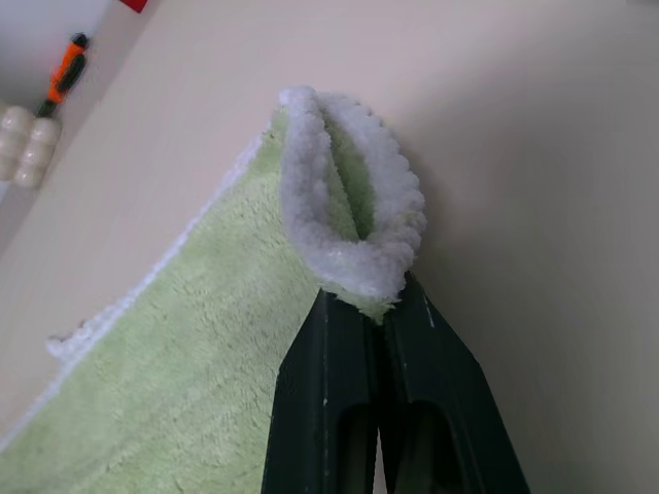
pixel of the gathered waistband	not in this picture
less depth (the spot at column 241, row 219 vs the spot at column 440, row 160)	the spot at column 440, row 160
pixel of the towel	column 197, row 341
